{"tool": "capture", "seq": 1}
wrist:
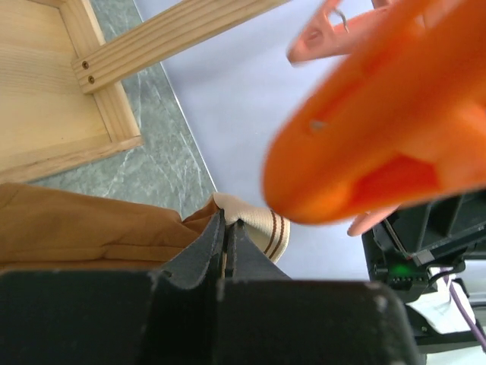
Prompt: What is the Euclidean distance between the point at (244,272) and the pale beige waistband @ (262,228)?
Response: 7.2 cm

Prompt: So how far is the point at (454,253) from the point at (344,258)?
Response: 53.9 cm

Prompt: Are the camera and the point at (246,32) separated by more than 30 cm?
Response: Yes

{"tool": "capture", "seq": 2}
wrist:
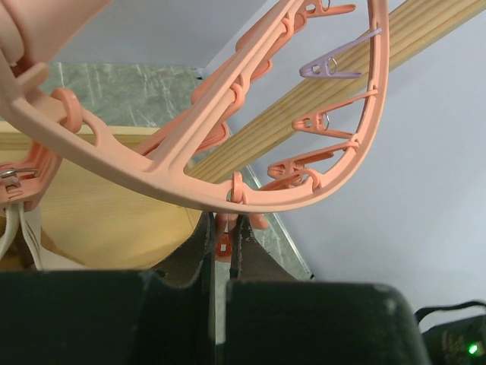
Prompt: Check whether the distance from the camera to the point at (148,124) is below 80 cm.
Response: Yes

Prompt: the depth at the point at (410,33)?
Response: 28.1 cm

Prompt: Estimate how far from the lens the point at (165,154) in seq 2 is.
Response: 10.1 cm

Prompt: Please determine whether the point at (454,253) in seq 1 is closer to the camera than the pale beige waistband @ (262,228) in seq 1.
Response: No

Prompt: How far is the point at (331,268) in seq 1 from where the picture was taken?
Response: 81.7 cm

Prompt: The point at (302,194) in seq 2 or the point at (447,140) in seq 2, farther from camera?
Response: The point at (447,140) in seq 2

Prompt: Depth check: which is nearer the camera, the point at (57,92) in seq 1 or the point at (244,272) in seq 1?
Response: The point at (244,272) in seq 1

